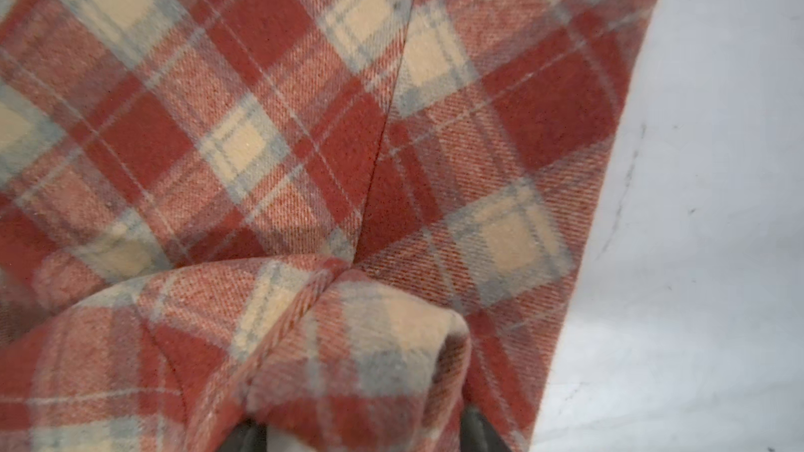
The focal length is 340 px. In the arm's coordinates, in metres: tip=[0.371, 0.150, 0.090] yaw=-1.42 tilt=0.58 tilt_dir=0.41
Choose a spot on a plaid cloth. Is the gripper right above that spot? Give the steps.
Plaid cloth: at (249, 171)
Spot straight below the gripper: (389, 359)
Offset right in the picture ≈ -0.072 m
Offset up in the picture ≈ 0.088 m
Picture right, in the arm's axes = (cos(yaw), sin(yaw)) = (cos(-1.42), sin(-1.42)) = (0.150, -0.989)
Picture up, in the arm's axes = (-sin(yaw), cos(yaw)) = (0.989, 0.150)
Move = offset right × picture right + offset up × picture up = -0.072 × (0.150, -0.989) + 0.088 × (0.989, 0.150) = (0.076, 0.084) m
New position = tip + move = (0.371, 0.150) + (0.076, 0.084) = (0.447, 0.234) m
Length of the move = √(0.076² + 0.084²) = 0.113 m
Lined up (within 0.02 m)? 0.113 ≥ 0.02, so no
